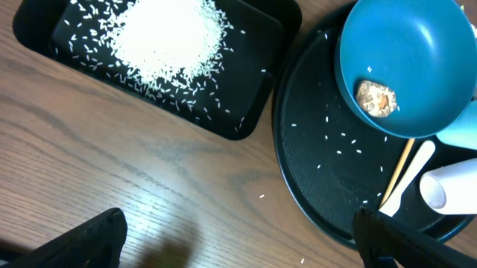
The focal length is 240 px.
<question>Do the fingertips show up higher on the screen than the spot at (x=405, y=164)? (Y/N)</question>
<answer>N.</answer>
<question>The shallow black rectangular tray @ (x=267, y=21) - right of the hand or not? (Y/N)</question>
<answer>Y</answer>
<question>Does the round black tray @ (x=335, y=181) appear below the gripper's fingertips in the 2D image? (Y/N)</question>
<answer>N.</answer>
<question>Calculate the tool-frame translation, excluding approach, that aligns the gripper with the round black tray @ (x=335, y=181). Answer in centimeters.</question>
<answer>To line the gripper up with the round black tray @ (x=335, y=181) in its own frame, it should move 13.2 centimeters right and 13.3 centimeters down.</answer>
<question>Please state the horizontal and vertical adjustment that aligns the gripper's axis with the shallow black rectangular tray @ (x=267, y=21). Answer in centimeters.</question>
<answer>Shift 3.5 centimeters right and 6.6 centimeters up.</answer>
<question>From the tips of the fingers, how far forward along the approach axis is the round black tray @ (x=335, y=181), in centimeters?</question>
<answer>Around 20.1 centimeters to go.</answer>
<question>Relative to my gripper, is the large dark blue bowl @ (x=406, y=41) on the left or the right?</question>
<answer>Right, no doubt.</answer>
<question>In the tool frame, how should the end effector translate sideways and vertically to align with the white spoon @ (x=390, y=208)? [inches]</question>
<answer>Aligning the claw with the white spoon @ (x=390, y=208) in the end effector's frame takes 8.4 inches right and 6.8 inches down.</answer>
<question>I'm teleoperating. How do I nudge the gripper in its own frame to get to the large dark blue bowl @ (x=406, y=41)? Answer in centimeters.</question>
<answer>It's 24.1 centimeters right, 4.1 centimeters up and 30.2 centimeters forward in the gripper's frame.</answer>
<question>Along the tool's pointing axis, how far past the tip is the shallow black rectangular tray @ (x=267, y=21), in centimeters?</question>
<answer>Approximately 28.6 centimeters.</answer>
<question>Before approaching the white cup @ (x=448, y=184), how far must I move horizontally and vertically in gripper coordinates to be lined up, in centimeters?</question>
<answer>To center the white cup @ (x=448, y=184) on the tool axis, the gripper moves 26.8 centimeters right and 12.2 centimeters down.</answer>
